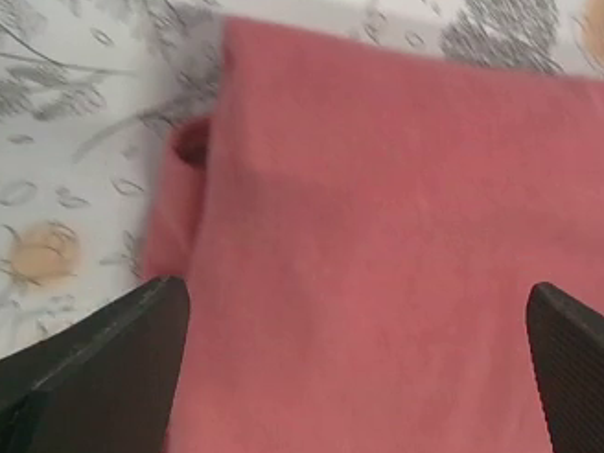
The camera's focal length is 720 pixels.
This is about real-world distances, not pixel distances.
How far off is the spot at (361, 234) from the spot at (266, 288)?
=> 34 millimetres
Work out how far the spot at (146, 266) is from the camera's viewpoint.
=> 226 millimetres
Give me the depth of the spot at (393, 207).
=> 225 millimetres
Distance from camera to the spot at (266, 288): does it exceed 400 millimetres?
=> no
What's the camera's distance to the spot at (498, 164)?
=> 239 millimetres
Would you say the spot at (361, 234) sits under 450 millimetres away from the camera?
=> yes
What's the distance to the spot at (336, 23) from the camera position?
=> 236 millimetres
